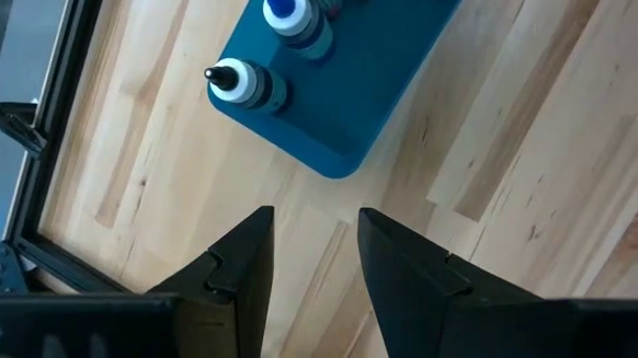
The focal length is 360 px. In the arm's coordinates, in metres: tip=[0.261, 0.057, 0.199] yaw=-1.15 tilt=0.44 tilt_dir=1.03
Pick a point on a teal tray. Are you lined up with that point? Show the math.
Teal tray: at (376, 84)
Where the gripper would land: (364, 189)
Offset right in the picture ≈ 0.011 m
Offset up in the picture ≈ 0.086 m
Picture right, in the arm's axes = (cos(yaw), sin(yaw)) = (cos(-1.15), sin(-1.15)) = (0.408, -0.913)
Picture up, in the arm's axes = (-sin(yaw), cos(yaw)) = (0.913, 0.408)
Move = offset right × picture right + offset up × picture up = 0.011 × (0.408, -0.913) + 0.086 × (0.913, 0.408) = (0.083, 0.025) m
New position = tip + move = (0.261, 0.057) + (0.083, 0.025) = (0.344, 0.082) m
Distance to move = √(0.083² + 0.025²) = 0.087 m
Lined up (within 0.02 m)? 0.087 ≥ 0.02, so no
